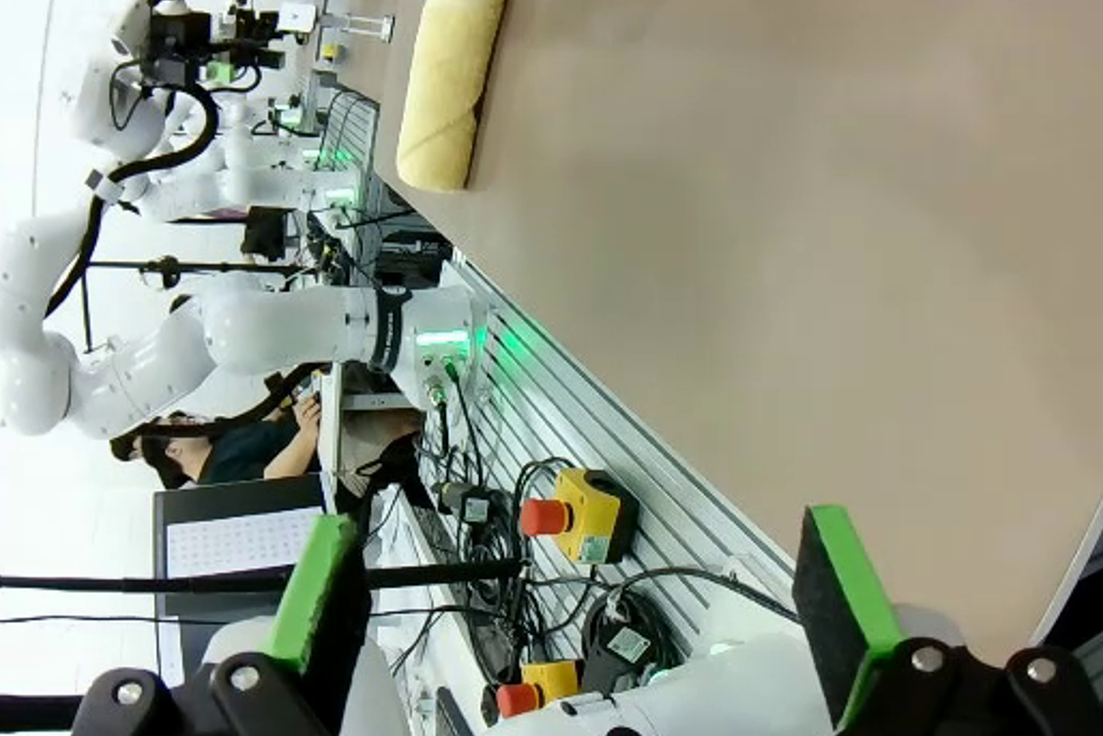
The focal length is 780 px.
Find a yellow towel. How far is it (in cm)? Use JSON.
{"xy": [458, 20], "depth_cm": 70.5}
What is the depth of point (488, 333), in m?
1.12
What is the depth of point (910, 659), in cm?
9.2
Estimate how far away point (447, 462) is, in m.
1.22
